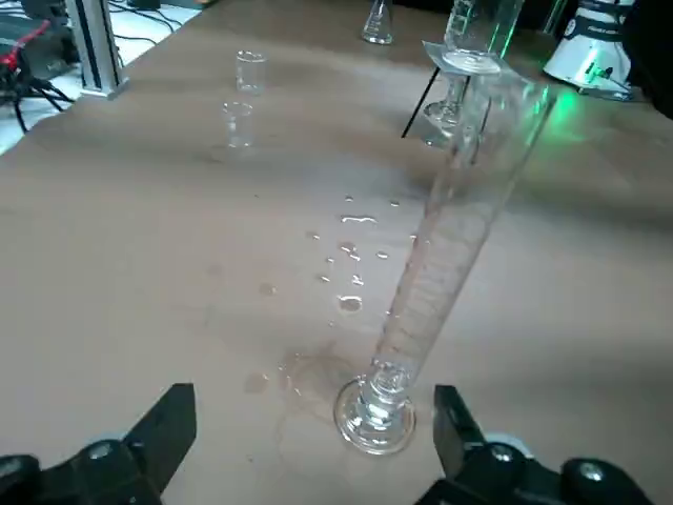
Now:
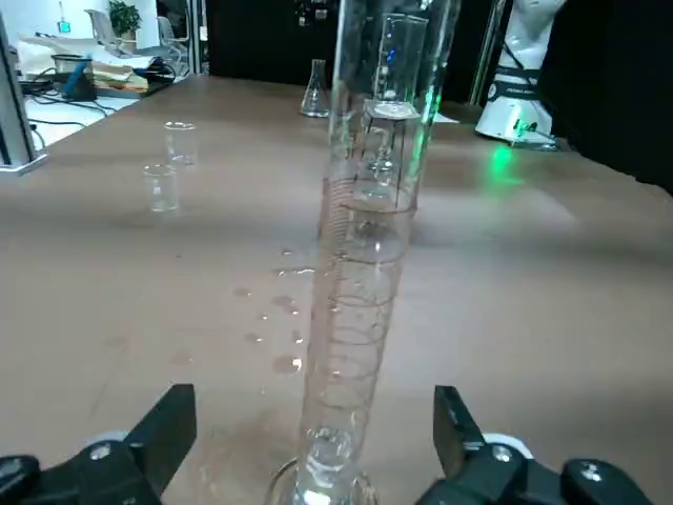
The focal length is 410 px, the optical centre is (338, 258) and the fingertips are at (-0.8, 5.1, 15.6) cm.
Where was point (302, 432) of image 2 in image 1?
[372, 362]
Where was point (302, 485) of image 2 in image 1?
[367, 399]
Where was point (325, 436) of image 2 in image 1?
[387, 367]
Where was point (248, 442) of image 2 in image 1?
[321, 361]
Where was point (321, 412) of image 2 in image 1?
[387, 351]
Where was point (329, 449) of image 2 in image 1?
[389, 377]
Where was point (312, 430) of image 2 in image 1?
[379, 362]
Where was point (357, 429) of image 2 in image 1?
[413, 366]
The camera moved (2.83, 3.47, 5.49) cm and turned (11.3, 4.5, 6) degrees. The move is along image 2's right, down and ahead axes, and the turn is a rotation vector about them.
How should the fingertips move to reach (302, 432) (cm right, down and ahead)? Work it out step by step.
In image 1: (372, 362)
Lens distortion: small
Corrected for the turn = (372, 362) rotated by (-11.3, -4.5, -6) degrees = (357, 450)
Parallax in x = 357 - 302 = 55 px
Pixels from centre = 357 - 338 = 19 px
Depth = (focal length * move right - pixels from centre * move ahead) / parallax = (410 * 2.83 - 19 * 5.49) / 55 = (1160.3 - 104.31) / 55 = 1055.99 / 55 = 19.2 cm
Right of the camera = (x - centre x) * depth / focal length = (302 - 338) * 19.2 / 410 = -1.7 cm
Down from the camera = (y - centre y) * depth / focal length = (432 - 258) * 19.2 / 410 = 8.1 cm
Offset = (right, down, depth) - fingertips = (-1.7, 8.1, 19.2) - (-0.8, 5.1, 15.6) = (-0.9, 3.0, 3.6) cm
Would the fingertips close on that exact spot? no
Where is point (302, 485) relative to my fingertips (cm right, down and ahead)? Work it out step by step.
In image 1: (367, 399)
Lens distortion: small
Corrected for the turn = (367, 399) rotated by (-11.3, -4.5, -6) degrees = (356, 494)
Parallax in x = 356 - 302 = 54 px
Pixels from centre = 356 - 338 = 18 px
Depth = (focal length * move right - pixels from centre * move ahead) / parallax = (410 * 2.83 - 18 * 5.49) / 54 = (1160.3 - 98.82) / 54 = 1061.48 / 54 = 19.7 cm
Right of the camera: about -1.7 cm
Down from the camera: about 11.1 cm
Offset = (right, down, depth) - fingertips = (-1.7, 11.1, 19.7) - (-0.8, 5.1, 15.6) = (-0.9, 6.0, 4.1) cm
Would the fingertips close on that exact spot? no
